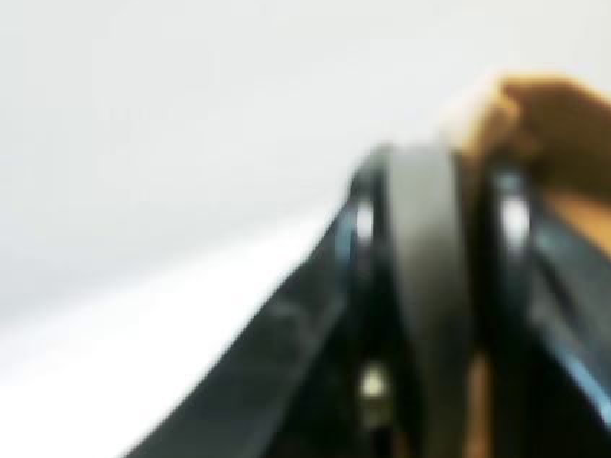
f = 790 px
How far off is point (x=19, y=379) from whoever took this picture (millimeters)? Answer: 632 millimeters
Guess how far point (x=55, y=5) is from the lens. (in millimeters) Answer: 483 millimeters
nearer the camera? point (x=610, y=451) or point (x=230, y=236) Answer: point (x=610, y=451)
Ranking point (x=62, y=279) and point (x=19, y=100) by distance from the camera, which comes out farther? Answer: point (x=62, y=279)
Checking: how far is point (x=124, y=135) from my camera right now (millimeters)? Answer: 528 millimeters
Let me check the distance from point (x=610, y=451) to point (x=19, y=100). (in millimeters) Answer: 502 millimeters
